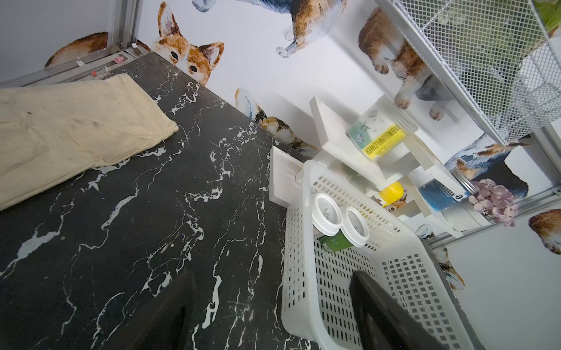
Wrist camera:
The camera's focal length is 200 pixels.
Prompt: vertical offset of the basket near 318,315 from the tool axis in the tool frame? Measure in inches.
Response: down: 4.6 inches

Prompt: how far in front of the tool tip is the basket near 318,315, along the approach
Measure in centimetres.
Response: about 4.9 centimetres

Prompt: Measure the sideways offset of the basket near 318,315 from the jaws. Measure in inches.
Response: right: 1.7 inches

